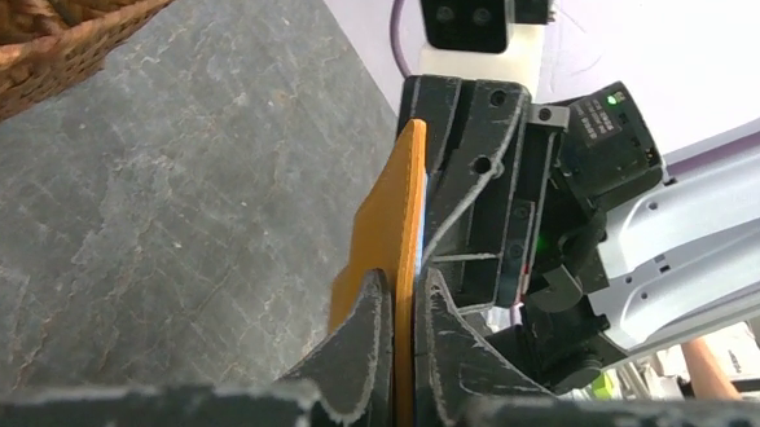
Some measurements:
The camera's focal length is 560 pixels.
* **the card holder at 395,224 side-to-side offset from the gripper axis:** 0.3 centimeters to the left
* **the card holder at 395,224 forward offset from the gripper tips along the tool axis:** 0.8 centimeters
